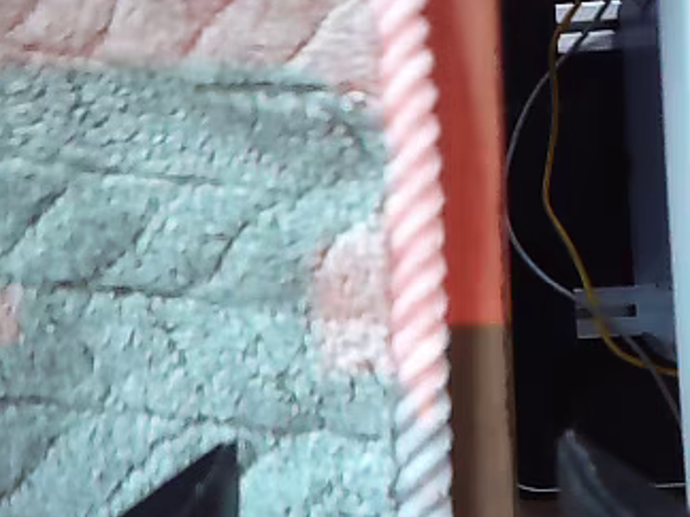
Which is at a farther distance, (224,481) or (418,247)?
(418,247)

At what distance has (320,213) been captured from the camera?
0.174 metres

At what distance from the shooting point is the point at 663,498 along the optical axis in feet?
0.361

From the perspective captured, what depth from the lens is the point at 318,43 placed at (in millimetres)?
175

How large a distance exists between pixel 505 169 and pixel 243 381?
62 mm

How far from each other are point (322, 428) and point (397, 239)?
1.41 inches

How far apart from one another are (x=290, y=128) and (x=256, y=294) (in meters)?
0.031

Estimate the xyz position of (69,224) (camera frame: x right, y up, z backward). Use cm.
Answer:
(-4.9, 0.6, -17.4)

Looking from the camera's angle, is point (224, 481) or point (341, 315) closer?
point (224, 481)

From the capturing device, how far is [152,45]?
0.579ft

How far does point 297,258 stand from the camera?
0.570ft

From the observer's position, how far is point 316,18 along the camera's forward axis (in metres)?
0.175

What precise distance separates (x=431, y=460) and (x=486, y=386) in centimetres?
1.8

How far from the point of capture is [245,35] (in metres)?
0.175

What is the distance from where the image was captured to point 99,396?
175 mm

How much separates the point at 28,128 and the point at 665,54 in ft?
0.386

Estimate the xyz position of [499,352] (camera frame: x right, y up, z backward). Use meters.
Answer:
(0.028, -0.017, -0.173)

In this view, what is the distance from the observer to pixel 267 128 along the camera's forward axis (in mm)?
176

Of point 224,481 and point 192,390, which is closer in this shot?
point 224,481

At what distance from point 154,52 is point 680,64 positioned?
3.79 inches

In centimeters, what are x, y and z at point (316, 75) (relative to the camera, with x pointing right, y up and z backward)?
(-0.5, 3.3, -17.4)
